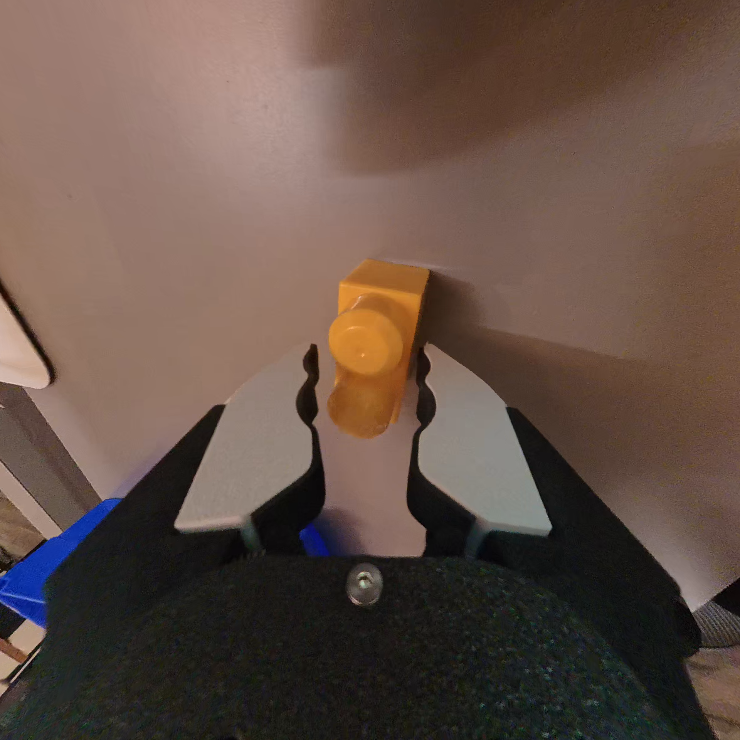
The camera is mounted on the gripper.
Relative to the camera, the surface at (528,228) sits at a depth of 0.126 m.
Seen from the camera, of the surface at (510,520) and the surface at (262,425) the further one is the surface at (262,425).
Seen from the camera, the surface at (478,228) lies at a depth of 0.130 m.
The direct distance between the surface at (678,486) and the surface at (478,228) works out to 0.178 m.
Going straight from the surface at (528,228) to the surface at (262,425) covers 0.125 m.
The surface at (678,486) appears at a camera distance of 0.169 m.
